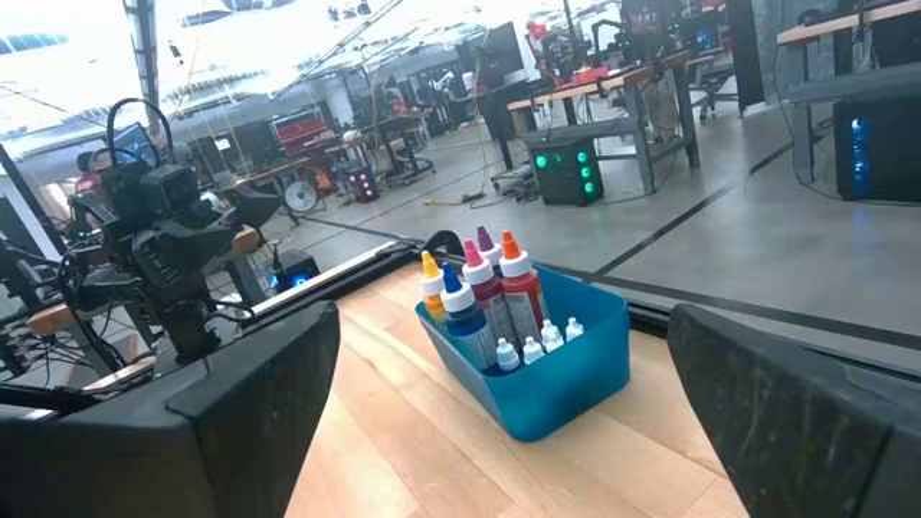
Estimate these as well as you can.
In 3D, how far are the fingertips from the bottle located at [465, 318]?
Answer: 26.9 centimetres.
